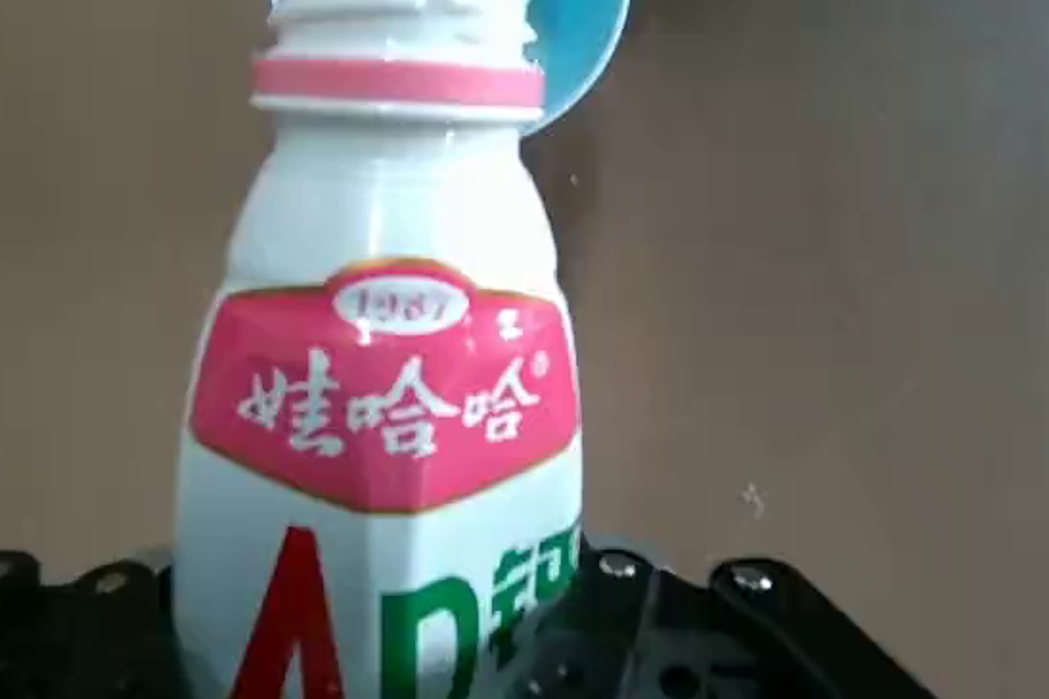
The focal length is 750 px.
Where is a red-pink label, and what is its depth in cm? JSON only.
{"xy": [391, 387], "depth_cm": 8.5}
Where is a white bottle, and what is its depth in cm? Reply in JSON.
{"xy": [378, 502], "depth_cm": 8.4}
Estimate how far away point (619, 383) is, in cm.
24.2
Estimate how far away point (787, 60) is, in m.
0.240
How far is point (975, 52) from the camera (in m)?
0.240
